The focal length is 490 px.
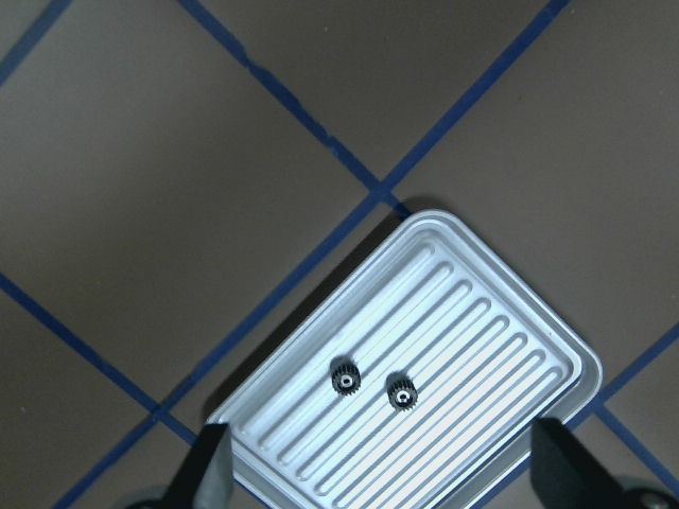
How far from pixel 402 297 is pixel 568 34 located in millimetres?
211

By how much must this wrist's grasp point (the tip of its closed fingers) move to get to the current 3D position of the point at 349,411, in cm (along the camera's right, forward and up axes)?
(-0.6, 21.8, -6.3)

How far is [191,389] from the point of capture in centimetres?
37.8

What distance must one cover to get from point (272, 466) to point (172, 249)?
185 millimetres

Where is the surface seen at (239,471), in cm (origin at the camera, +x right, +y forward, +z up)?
(-7.9, 38.0, -16.7)

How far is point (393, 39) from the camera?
329mm

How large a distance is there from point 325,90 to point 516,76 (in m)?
0.130

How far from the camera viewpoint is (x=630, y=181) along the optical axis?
34.9 centimetres

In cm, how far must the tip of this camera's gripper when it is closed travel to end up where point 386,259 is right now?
20.3

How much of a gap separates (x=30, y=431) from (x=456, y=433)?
334mm

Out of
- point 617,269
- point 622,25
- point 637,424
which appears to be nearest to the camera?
point 622,25

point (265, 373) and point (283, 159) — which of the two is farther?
point (265, 373)

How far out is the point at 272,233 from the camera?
0.355 metres

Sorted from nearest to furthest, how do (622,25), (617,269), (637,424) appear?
1. (622,25)
2. (617,269)
3. (637,424)

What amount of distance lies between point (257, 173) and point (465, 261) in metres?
0.161

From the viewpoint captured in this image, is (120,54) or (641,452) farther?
(641,452)

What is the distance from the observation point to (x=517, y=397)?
377mm

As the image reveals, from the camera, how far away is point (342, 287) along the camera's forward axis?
0.356 meters

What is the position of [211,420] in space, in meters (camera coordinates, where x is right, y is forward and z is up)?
(-0.098, 0.372, -0.125)

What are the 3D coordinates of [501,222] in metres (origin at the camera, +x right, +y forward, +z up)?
(0.114, 0.354, 0.023)

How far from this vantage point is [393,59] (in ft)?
1.089

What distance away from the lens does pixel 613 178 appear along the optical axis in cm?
34.8

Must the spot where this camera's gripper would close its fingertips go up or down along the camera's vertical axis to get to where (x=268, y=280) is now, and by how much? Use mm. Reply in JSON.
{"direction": "up", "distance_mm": 39}

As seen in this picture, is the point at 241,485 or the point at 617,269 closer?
the point at 617,269

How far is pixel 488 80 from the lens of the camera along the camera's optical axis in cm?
33.5

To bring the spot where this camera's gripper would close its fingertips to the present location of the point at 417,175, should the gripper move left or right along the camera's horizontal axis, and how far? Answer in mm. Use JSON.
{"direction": "right", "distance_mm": 41}
